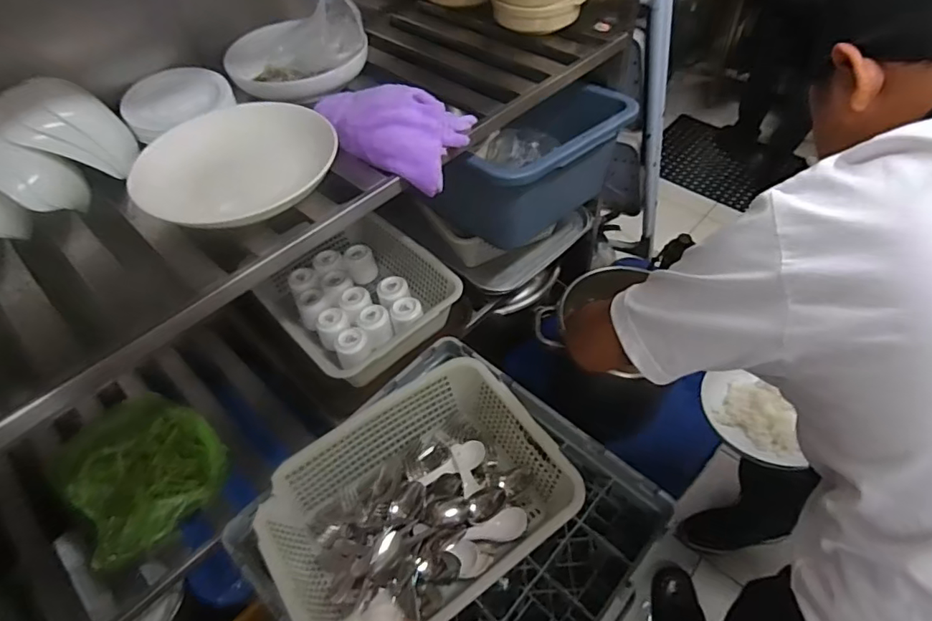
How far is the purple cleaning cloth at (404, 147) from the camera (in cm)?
73.5
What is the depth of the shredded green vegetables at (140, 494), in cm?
91.6
